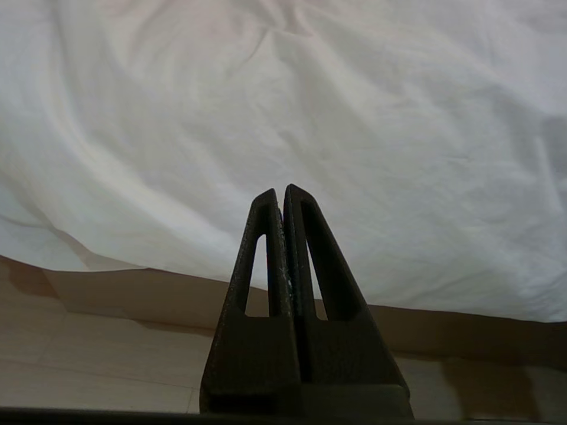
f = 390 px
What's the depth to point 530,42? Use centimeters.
The depth is 40.5 centimeters.
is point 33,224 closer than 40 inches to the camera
yes
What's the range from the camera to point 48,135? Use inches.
It's about 13.6 inches away.
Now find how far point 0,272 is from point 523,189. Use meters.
1.055 meters
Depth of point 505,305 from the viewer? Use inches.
It's 16.5 inches away.
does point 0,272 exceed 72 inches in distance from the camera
no
